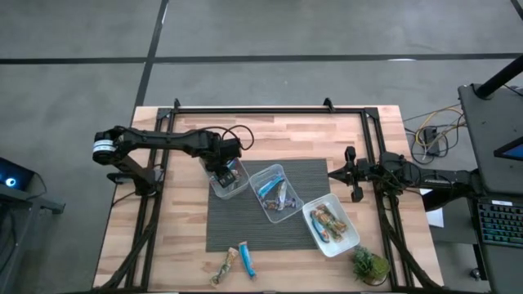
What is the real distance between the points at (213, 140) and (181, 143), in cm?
10.5
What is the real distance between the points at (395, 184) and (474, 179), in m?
0.257
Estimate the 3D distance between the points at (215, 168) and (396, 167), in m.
0.572
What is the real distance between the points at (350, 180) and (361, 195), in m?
0.059
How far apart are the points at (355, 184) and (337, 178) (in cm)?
5.8
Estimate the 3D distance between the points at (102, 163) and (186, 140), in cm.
22.3
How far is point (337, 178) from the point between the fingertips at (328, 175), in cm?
3.4
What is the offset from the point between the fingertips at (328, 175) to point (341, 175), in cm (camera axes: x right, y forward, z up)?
3.9, -1.9, -0.1
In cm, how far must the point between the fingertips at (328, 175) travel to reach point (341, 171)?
4.6
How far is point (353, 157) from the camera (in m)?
0.900
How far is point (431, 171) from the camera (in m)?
0.848
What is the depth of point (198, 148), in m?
0.728
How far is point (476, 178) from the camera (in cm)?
87.0
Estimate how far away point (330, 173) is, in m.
0.891
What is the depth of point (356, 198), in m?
0.829
